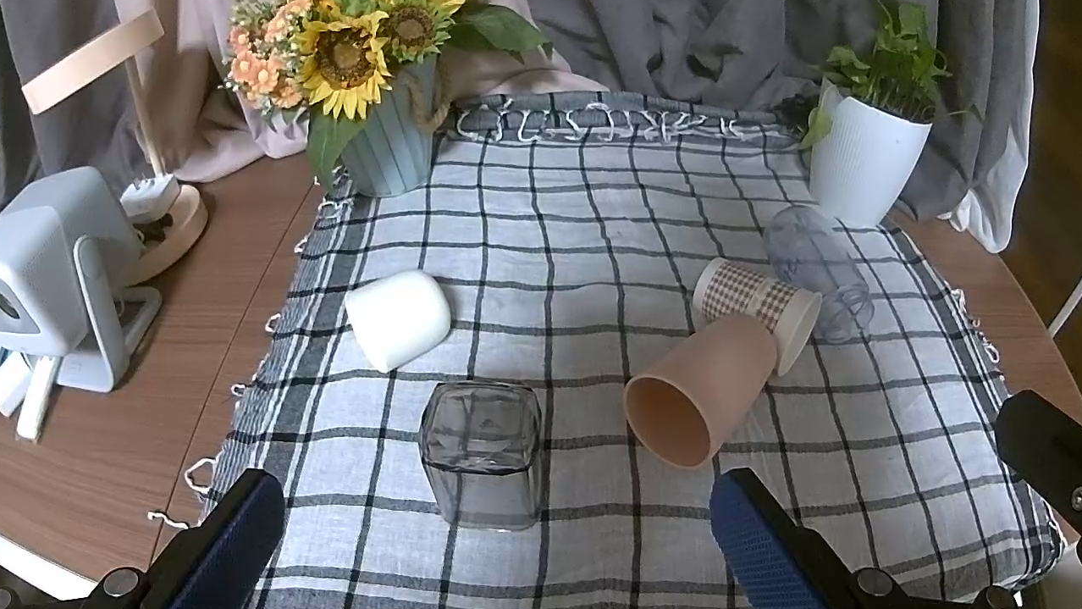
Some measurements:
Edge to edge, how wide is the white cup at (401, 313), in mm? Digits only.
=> 75
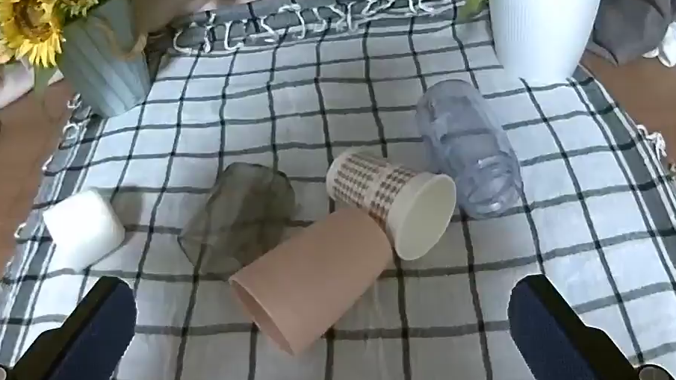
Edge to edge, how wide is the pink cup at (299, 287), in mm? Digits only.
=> 66
